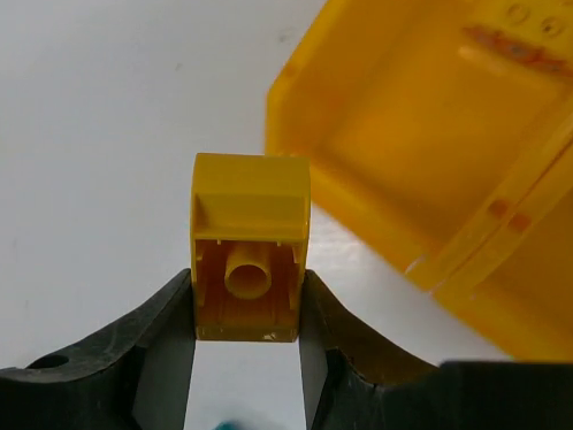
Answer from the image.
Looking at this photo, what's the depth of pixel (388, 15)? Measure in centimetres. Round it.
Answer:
25 cm
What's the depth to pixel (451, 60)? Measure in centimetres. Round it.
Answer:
26 cm
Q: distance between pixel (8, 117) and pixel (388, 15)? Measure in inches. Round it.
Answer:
13 in
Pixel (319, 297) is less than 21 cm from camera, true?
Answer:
yes
